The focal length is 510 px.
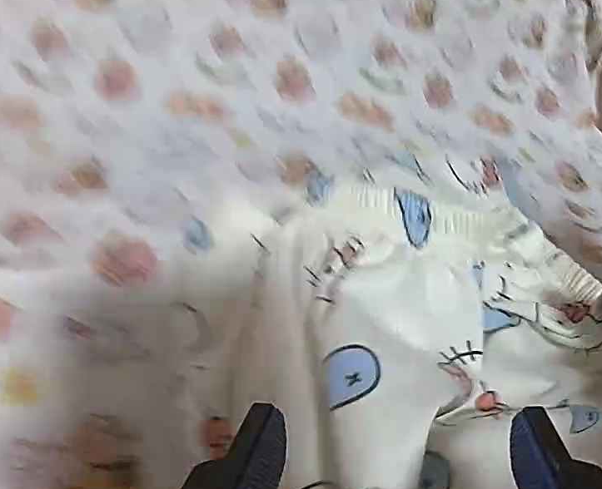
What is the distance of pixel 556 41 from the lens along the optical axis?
44.6 centimetres

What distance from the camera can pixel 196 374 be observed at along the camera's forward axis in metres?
0.194

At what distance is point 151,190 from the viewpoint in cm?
27.4

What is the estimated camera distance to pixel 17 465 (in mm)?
146

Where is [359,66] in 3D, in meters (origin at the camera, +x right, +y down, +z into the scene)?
(0.043, -0.145, 0.396)

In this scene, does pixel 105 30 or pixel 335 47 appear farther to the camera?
pixel 335 47

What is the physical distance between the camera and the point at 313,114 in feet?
1.233

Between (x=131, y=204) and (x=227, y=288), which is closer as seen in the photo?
(x=227, y=288)

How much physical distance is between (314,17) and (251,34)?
5.2cm

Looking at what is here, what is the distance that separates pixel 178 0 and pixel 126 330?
0.250 metres

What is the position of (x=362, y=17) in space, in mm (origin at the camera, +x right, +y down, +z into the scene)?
(44, -186, 385)

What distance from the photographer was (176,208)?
0.266 metres

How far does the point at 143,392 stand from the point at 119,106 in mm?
218

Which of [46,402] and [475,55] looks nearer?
[46,402]

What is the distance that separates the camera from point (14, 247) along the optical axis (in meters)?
0.218

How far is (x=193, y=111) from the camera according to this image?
344 millimetres

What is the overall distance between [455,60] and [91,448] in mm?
410

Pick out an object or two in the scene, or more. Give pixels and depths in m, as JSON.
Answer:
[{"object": "printed sheet", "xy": [64, 78], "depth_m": 0.316}]
